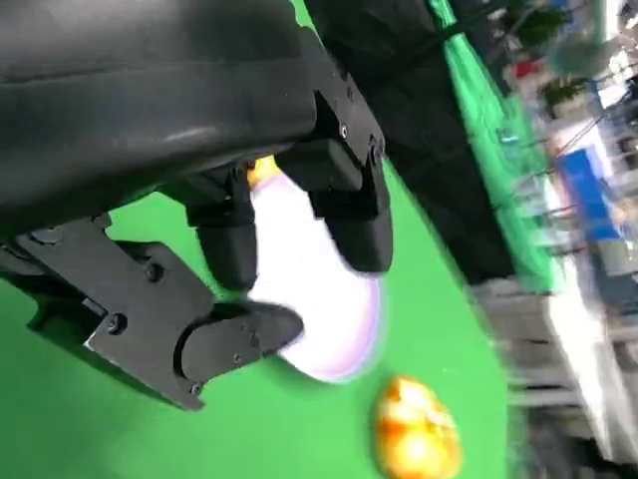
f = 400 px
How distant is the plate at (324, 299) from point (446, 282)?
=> roughly 0.331 metres
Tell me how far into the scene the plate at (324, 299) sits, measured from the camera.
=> About 0.377 metres.
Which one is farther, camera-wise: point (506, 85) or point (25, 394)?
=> Point (506, 85) is the farther one.
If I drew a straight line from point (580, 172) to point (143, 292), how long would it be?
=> Estimated: 1.051 metres.
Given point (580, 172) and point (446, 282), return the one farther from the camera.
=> It would be point (580, 172).
